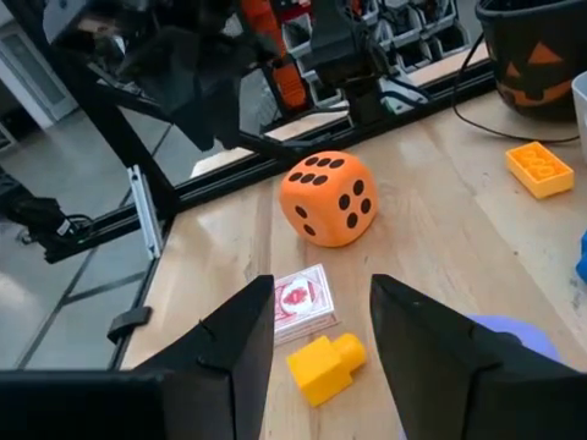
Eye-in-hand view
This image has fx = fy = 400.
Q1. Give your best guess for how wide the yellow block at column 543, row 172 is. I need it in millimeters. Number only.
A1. 40

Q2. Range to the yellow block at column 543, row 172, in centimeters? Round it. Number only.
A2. 37

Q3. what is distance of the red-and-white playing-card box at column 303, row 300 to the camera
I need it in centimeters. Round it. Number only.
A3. 38

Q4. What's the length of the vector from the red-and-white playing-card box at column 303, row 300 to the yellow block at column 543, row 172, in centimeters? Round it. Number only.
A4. 26

